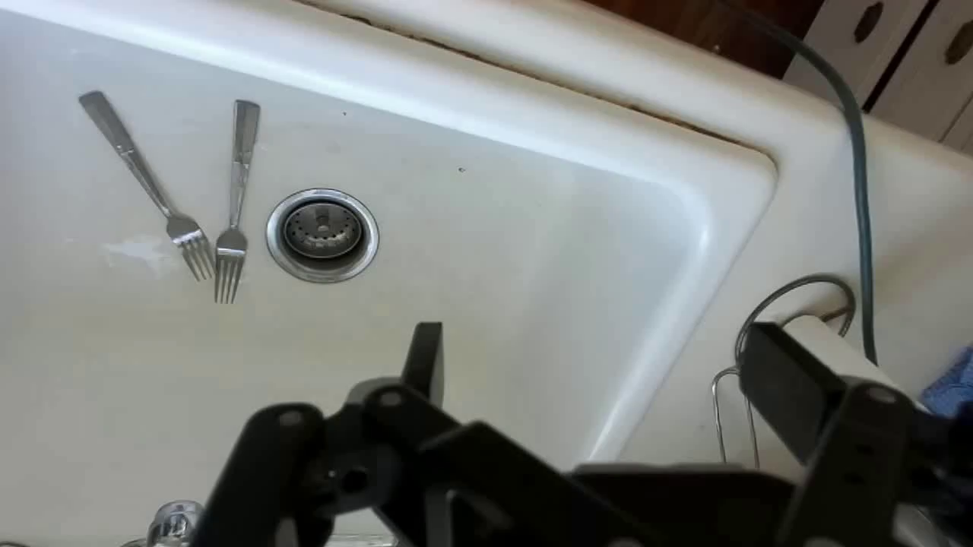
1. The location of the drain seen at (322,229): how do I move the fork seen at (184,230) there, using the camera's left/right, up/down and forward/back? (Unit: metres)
0.120 to the right, then 0.006 up, then 0.049 forward
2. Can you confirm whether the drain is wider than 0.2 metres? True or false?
False.
